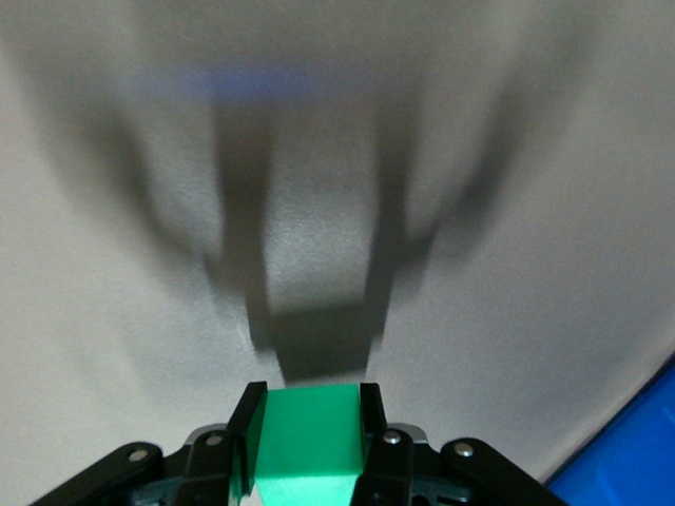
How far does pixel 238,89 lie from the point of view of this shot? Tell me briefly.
Approximately 10.4 cm.

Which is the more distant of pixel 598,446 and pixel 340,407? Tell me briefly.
Probably pixel 598,446.

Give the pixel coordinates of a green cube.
311,444

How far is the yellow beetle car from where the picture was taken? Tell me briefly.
I don't see any yellow beetle car in this image.

